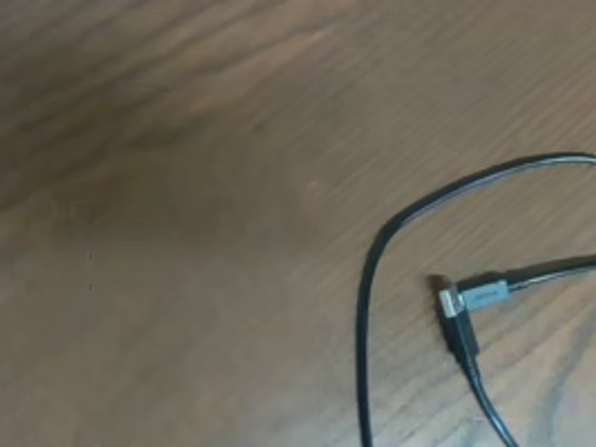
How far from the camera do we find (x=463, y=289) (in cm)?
32.0

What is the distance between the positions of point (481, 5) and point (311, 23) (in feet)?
0.28

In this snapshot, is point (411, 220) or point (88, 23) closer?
point (411, 220)

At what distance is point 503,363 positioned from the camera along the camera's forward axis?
0.32 m

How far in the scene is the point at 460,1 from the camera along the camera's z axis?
14.05 inches

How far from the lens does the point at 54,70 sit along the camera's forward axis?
354 millimetres

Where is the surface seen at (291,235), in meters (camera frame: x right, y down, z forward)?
(-0.001, 0.006, 0.335)

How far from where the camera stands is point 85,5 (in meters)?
0.36

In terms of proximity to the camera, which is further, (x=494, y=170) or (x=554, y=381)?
(x=494, y=170)

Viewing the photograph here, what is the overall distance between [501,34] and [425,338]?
15.5 cm

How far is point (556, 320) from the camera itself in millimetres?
321

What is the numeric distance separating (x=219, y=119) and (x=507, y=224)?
0.14m

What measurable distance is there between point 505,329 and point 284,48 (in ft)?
0.55

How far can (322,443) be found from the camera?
1.033 ft

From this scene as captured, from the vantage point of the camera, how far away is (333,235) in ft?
1.10

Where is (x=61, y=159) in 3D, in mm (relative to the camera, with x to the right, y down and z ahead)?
(-99, -27, 345)

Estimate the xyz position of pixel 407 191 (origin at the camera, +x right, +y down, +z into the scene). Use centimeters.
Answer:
(5.1, -1.5, 33.7)

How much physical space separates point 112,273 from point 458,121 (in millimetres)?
169

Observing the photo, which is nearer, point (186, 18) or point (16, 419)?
point (16, 419)

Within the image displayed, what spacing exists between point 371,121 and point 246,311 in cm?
10.4

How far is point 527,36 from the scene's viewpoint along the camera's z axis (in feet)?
1.16
